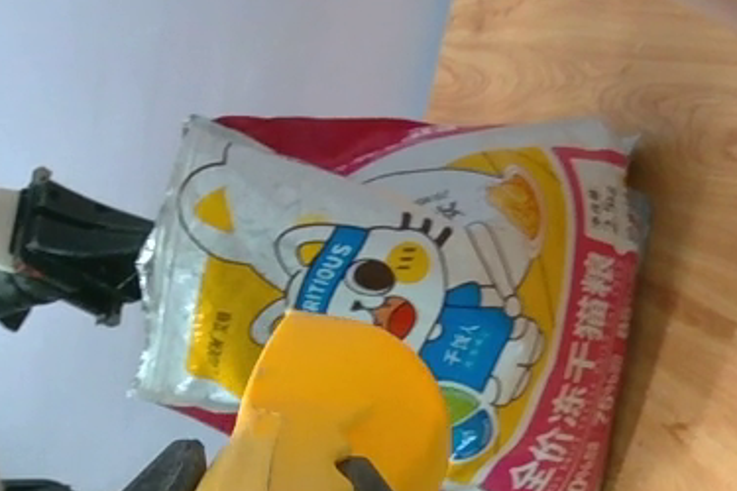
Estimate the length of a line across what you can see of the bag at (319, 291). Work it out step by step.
Actual span ≈ 28.1 cm
Endpoints: (141, 259), (625, 346)
Span in pixels = √((625 - 141)² + (346 - 259)²) = 492 px
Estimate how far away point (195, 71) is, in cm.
95.8
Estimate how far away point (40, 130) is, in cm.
95.3
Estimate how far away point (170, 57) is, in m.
0.95
